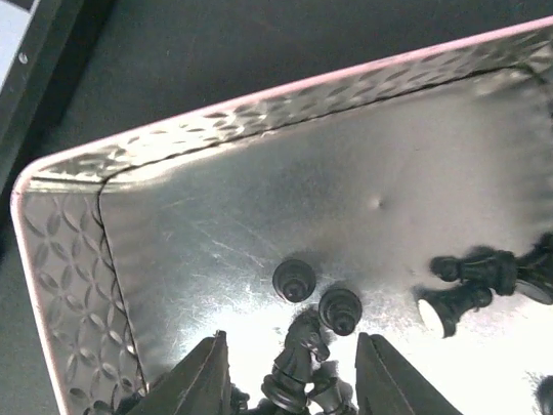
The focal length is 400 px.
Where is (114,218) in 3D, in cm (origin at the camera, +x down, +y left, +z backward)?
(0.4, 6.2, -15.5)

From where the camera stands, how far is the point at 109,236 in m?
0.15

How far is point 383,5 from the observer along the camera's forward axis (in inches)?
5.83

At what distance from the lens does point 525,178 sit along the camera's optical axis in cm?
14.1

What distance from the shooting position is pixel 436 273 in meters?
0.14

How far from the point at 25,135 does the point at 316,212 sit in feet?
0.36

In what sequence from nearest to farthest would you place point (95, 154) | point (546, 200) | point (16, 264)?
1. point (95, 154)
2. point (546, 200)
3. point (16, 264)

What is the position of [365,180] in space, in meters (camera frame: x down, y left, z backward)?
(-0.010, -0.032, -0.147)

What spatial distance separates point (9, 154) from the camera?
14.7cm

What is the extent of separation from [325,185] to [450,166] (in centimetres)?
4.5

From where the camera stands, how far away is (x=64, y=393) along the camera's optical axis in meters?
0.11

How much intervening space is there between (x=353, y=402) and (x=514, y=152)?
0.355ft

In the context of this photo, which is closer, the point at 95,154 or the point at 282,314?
the point at 95,154

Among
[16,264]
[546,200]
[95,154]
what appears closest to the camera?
[95,154]

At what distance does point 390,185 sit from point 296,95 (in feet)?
0.18

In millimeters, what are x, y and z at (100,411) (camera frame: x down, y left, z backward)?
(64, 55, -124)

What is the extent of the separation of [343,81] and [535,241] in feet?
0.31

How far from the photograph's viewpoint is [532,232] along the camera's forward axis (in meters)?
0.14

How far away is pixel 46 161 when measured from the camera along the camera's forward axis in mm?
109

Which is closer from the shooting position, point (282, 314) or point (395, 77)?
point (395, 77)

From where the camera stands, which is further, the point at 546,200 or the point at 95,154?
the point at 546,200

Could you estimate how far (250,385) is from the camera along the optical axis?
0.15m

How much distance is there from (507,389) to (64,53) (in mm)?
203
